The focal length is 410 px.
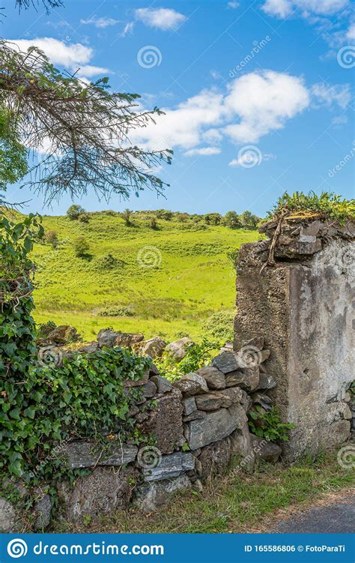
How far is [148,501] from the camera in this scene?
13.2 feet

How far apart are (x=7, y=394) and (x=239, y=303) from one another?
10.8ft

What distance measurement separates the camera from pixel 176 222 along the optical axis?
98.9ft

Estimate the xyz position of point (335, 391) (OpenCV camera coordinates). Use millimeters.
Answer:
(2226, 1547, 5805)

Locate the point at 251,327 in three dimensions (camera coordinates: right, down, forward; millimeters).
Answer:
(994, 615, 5562)

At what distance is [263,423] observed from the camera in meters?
5.20

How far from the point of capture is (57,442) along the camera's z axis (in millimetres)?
3586

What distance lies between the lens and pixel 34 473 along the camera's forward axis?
136 inches

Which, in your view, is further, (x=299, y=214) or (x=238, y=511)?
(x=299, y=214)

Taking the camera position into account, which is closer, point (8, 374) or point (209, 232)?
point (8, 374)

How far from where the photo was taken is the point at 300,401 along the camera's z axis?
5.31m

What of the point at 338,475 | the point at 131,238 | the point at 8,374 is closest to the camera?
the point at 8,374

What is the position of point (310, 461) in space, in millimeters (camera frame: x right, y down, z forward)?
(1700, 2298, 5281)

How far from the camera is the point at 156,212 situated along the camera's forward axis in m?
28.6

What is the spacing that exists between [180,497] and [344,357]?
3096 millimetres

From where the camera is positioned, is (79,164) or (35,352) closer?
(35,352)

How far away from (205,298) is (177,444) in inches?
571

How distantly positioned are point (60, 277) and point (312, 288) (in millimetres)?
16353

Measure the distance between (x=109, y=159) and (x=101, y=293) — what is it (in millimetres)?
12145

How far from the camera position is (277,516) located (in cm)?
403

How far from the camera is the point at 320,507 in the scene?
14.0 feet

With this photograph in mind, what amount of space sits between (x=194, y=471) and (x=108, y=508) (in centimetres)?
100

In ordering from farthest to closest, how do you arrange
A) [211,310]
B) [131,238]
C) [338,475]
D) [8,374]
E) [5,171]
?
[131,238] → [211,310] → [5,171] → [338,475] → [8,374]
